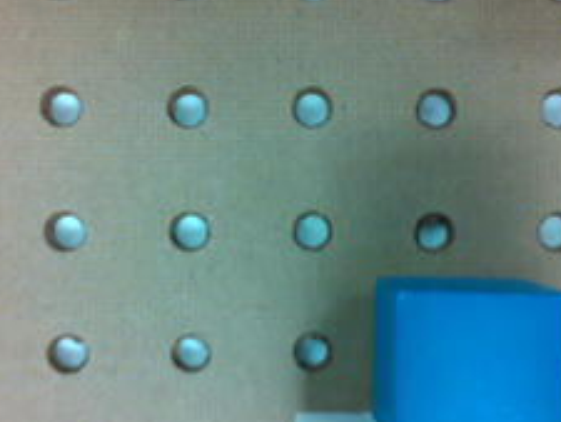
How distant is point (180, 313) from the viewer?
0.516ft

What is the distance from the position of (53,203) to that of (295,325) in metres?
0.055

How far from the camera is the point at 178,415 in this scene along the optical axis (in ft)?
0.518

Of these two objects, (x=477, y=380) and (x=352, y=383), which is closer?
(x=477, y=380)

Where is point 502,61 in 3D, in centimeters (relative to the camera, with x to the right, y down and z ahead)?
(4.5, -3.0, 15.8)

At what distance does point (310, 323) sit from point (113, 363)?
42 mm

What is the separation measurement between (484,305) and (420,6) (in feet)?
0.213

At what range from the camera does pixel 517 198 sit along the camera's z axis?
15.8 cm

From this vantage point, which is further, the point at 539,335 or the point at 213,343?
the point at 213,343

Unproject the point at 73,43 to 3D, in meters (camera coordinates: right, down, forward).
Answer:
(-0.042, -0.033, 0.156)

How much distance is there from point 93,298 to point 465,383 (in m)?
0.076

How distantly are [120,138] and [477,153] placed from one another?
0.239ft

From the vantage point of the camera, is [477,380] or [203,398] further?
[203,398]

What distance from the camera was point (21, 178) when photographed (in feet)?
0.512

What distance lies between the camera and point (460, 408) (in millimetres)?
126

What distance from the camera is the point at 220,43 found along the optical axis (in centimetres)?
15.6

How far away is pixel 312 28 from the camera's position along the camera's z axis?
0.157 meters

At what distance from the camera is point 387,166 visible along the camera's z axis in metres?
0.158

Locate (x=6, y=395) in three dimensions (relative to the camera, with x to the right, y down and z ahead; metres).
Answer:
(-0.056, 0.038, 0.157)

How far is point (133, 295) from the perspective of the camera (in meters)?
0.157

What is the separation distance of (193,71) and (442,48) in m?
0.051
